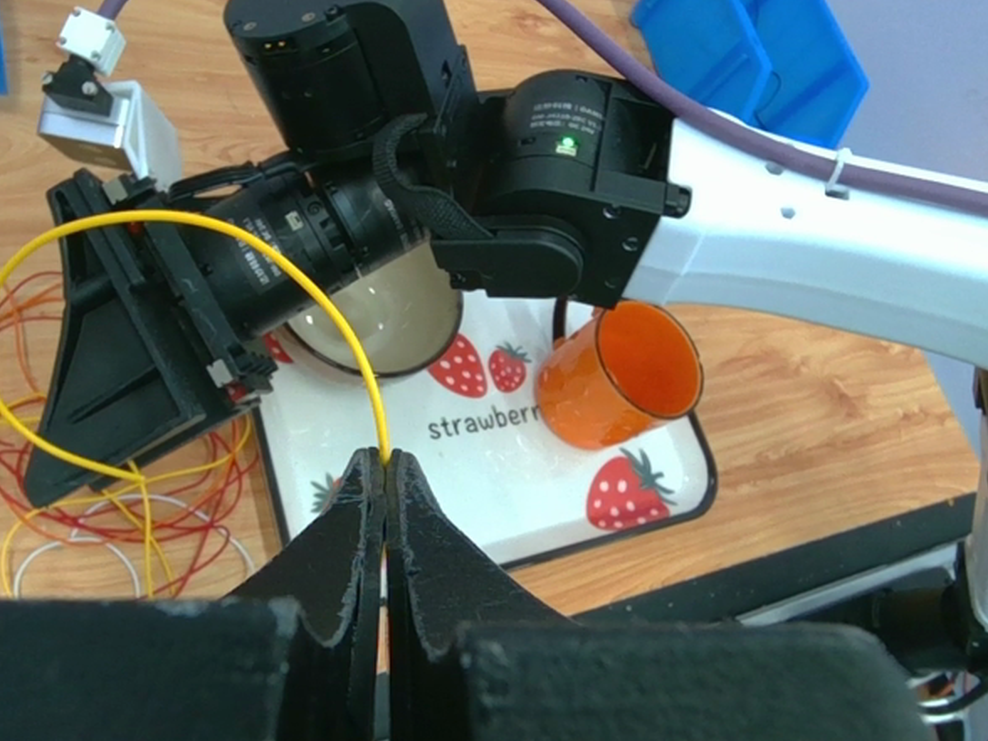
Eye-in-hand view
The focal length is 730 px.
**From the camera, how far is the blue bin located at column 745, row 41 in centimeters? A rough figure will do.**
67 centimeters

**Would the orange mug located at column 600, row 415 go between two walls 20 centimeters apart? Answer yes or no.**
yes

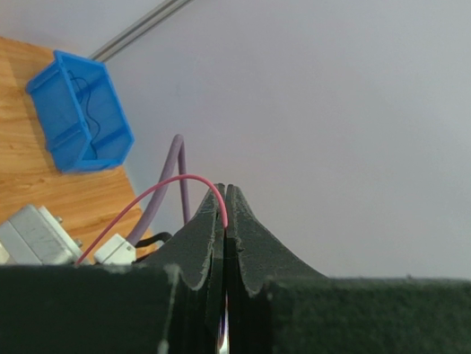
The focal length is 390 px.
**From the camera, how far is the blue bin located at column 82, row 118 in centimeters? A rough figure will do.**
76 centimeters

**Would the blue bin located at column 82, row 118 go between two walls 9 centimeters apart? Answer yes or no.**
no

